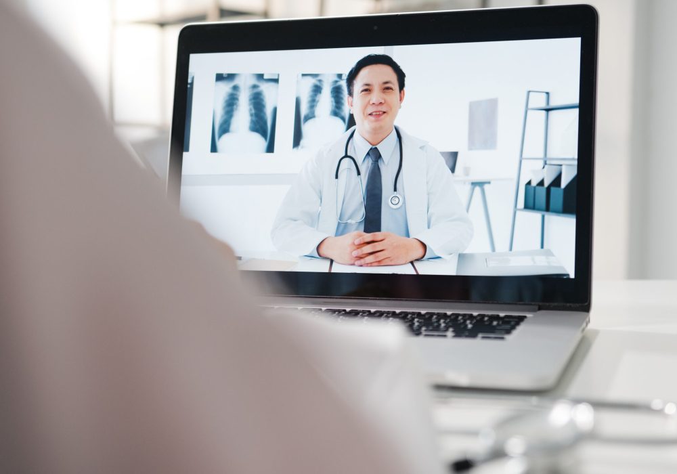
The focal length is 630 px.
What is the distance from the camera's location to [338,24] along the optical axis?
668 millimetres

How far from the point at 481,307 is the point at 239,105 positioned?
0.34 metres

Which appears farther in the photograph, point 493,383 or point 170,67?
point 170,67

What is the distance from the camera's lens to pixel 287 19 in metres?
0.70

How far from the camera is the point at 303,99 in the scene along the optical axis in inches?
26.5

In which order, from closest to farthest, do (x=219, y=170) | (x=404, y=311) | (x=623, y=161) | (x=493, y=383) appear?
(x=493, y=383) < (x=404, y=311) < (x=219, y=170) < (x=623, y=161)

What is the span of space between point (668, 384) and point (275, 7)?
2709 millimetres

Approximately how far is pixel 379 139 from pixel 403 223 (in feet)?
0.30

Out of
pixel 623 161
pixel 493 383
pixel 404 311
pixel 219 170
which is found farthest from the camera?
pixel 623 161

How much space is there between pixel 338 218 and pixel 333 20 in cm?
21

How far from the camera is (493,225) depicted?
0.60 metres

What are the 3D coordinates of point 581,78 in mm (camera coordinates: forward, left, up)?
(595, -228, 148)

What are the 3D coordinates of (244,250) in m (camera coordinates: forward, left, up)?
(0.50, 0.07, -0.01)

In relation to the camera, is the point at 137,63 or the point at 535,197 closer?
the point at 535,197

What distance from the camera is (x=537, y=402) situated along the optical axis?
0.84 ft

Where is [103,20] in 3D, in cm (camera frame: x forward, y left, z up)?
(272, 101, 93)

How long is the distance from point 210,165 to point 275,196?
0.09m

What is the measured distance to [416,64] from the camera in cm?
65

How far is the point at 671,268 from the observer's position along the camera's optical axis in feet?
7.58

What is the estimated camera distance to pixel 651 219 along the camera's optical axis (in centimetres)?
240

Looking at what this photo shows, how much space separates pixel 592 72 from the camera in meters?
0.59
